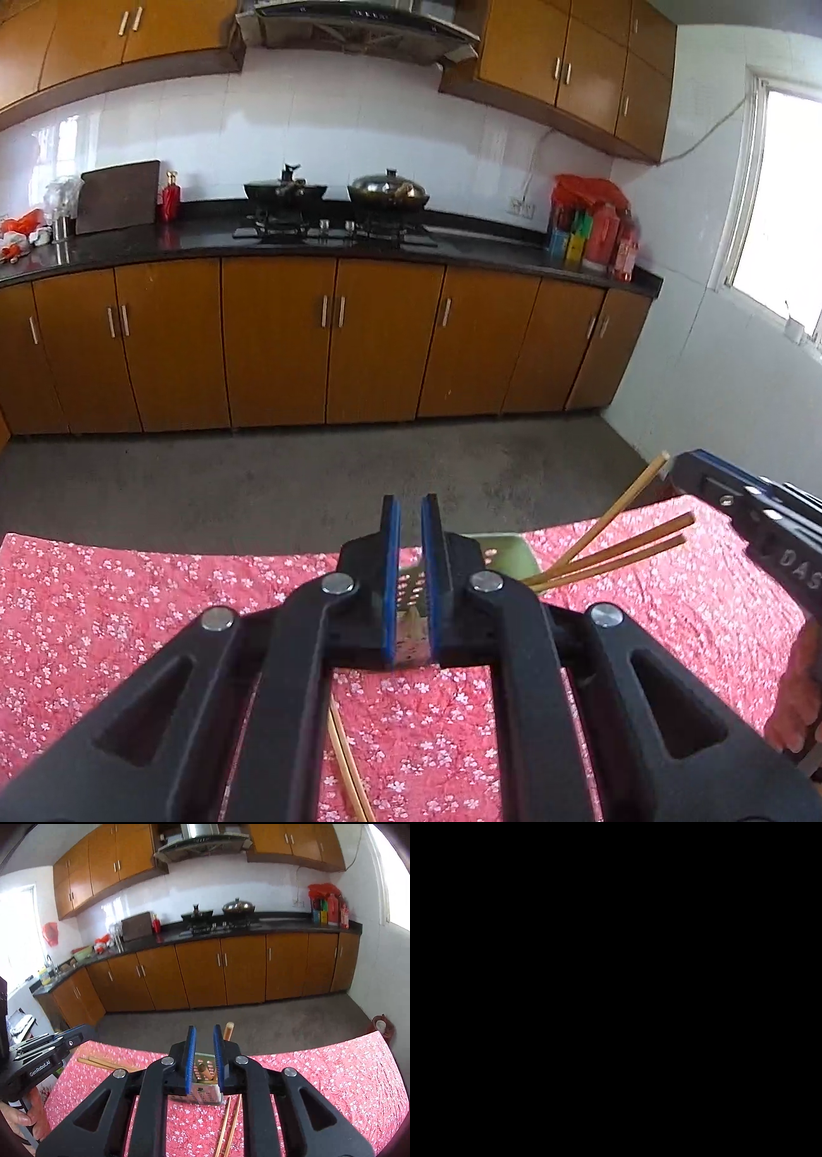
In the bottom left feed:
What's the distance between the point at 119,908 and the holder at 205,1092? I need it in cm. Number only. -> 217
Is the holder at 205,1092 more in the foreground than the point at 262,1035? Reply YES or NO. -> YES
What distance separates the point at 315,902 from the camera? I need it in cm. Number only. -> 127
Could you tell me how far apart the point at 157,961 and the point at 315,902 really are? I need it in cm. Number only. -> 185
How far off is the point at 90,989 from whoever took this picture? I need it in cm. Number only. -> 154
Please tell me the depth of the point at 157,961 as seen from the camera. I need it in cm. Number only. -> 136
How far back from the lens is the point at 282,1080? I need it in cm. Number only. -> 6
